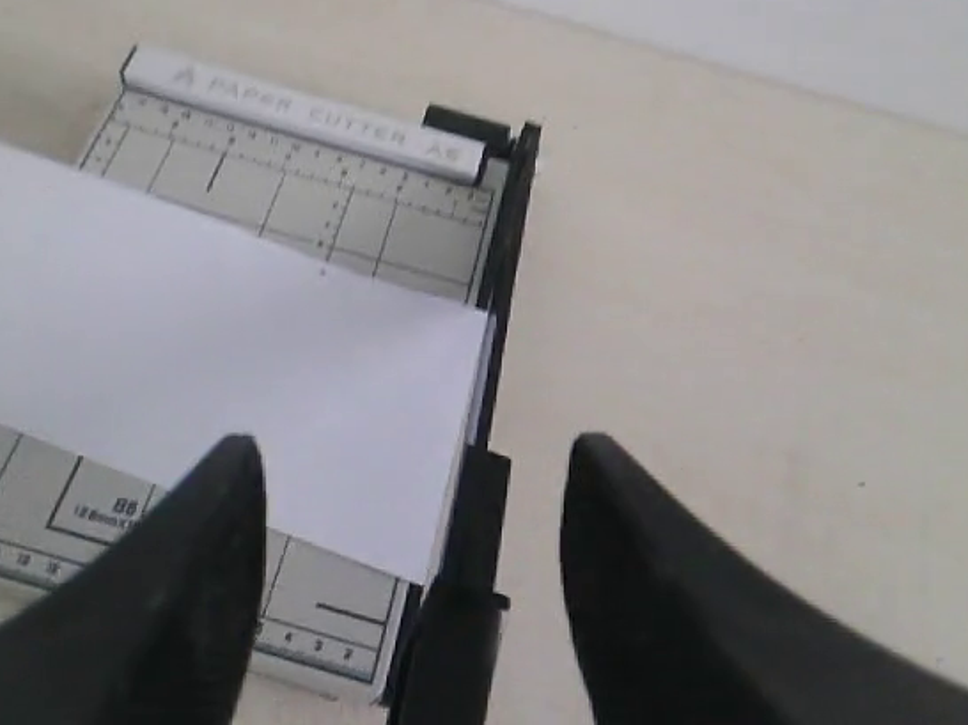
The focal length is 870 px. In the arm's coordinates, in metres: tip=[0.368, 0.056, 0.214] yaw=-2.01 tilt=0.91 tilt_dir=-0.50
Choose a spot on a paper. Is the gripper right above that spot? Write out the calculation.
Paper: at (77, 309)
Going straight down, the gripper lands at: (354, 671)
Error right in the image ≈ -0.114 m
Error up in the image ≈ 0.124 m
Image right, in the arm's axes = (cos(yaw), sin(yaw)) = (cos(-2.01), sin(-2.01)) = (-0.425, -0.905)
Image up, in the arm's axes = (-sin(yaw), cos(yaw)) = (0.905, -0.425)
Move = error right × image right + error up × image up = -0.114 × (-0.425, -0.905) + 0.124 × (0.905, -0.425) = (0.161, 0.050) m
Goal = tip + move = (0.368, 0.056) + (0.161, 0.050) = (0.529, 0.106) m
Length of the move = √(0.161² + 0.050²) = 0.169 m
Lined up (within 0.02 m)? 0.169 ≥ 0.02, so no
